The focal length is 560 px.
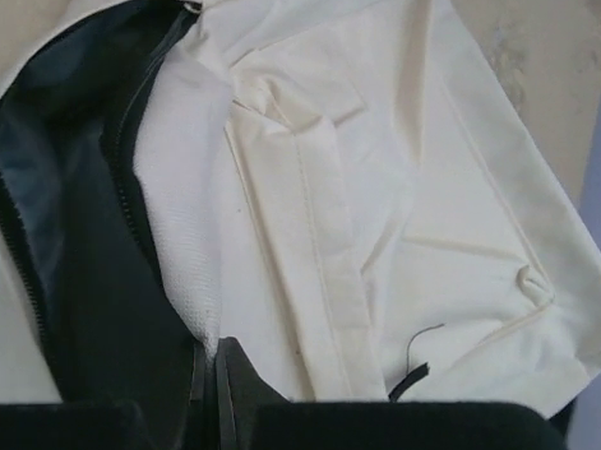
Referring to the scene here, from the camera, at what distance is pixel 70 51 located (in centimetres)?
19.4

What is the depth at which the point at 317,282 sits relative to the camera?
30.4cm

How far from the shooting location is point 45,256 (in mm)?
172

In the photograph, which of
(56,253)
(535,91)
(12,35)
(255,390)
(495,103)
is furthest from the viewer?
(535,91)

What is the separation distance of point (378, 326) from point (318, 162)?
0.10 meters

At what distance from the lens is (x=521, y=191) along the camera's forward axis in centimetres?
37.5

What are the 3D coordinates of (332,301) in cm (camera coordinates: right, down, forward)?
(1.6, 4.1, 30.7)

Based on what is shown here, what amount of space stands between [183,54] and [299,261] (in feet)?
0.41

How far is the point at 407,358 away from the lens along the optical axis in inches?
13.52

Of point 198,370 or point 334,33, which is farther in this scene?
point 334,33

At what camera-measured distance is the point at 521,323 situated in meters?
0.38

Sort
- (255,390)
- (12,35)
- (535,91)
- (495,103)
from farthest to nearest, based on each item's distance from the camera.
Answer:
1. (535,91)
2. (495,103)
3. (12,35)
4. (255,390)

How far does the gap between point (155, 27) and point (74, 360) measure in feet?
0.46

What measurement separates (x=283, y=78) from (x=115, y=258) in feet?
0.54

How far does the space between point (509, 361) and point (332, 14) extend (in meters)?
0.24

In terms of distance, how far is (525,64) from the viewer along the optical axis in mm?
487

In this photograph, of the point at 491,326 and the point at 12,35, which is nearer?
the point at 12,35

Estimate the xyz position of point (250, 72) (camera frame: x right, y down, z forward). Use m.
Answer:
(-0.027, -0.080, 0.286)

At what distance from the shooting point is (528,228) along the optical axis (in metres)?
0.38

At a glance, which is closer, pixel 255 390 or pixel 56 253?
pixel 255 390

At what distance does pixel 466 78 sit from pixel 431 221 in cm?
9.6

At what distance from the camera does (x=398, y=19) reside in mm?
343

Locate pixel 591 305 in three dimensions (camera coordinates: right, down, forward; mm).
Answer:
(181, 51, 380)
